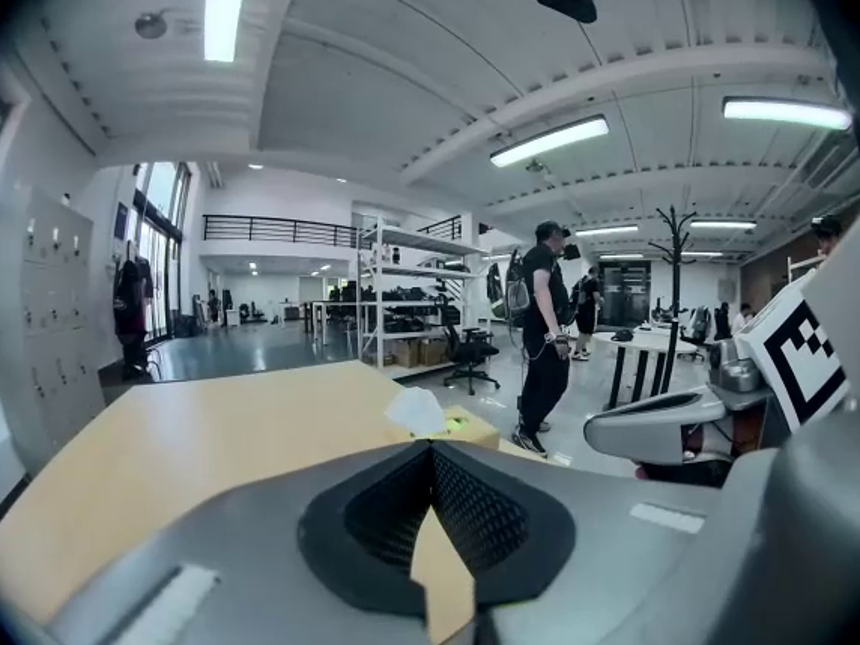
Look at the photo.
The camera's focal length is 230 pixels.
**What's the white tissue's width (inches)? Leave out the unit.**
3.8

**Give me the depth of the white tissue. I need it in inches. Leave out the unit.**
14.3

